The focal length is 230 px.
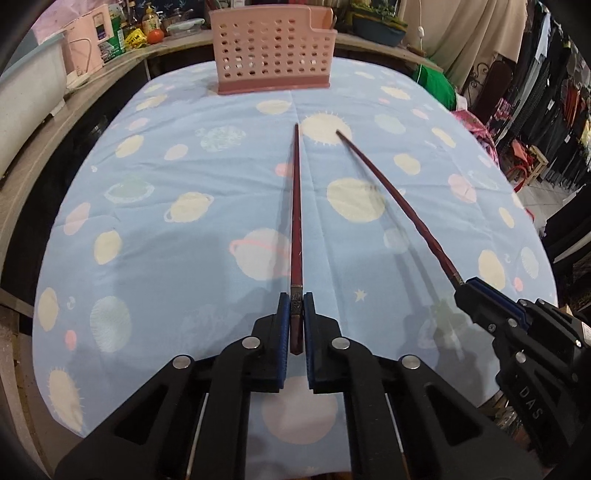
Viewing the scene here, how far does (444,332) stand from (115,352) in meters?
0.253

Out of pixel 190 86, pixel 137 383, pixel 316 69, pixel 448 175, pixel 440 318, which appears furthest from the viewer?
pixel 190 86

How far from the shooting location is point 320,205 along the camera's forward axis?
18.9 cm

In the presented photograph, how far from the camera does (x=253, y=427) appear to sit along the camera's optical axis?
104 mm

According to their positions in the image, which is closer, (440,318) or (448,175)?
(440,318)

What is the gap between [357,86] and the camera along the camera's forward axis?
1.085ft

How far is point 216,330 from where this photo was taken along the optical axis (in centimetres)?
13.5

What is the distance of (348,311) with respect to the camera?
147 mm

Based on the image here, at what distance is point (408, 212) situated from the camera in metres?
0.183

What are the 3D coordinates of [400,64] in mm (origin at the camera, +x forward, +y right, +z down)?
(672, 442, -742)

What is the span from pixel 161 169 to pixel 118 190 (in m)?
0.056

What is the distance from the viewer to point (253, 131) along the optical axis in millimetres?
237

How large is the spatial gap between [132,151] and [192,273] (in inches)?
7.98

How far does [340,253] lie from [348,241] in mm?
13

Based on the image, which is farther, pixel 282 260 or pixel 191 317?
pixel 282 260

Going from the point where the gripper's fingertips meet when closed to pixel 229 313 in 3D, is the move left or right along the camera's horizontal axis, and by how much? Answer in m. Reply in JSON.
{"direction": "left", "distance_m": 0.044}

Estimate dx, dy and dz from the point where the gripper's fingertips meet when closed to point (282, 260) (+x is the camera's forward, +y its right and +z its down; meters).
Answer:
(0.032, -0.010, -0.020)

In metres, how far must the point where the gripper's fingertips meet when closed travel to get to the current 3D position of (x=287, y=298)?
0.021

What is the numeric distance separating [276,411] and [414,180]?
244 millimetres

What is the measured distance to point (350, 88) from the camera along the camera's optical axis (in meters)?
0.323

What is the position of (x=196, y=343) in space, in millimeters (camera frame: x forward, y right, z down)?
(129, -66, 69)

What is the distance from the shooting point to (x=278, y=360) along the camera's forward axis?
7.3cm

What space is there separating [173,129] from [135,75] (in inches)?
21.00

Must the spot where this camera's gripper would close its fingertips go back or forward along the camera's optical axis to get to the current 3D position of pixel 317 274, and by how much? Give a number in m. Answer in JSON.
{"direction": "forward", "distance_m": 0.029}

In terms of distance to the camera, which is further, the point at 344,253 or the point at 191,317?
the point at 344,253

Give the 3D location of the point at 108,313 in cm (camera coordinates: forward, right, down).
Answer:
(12.7, -14.9, 5.9)

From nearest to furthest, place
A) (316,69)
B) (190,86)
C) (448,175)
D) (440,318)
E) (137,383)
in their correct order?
(137,383)
(440,318)
(448,175)
(316,69)
(190,86)
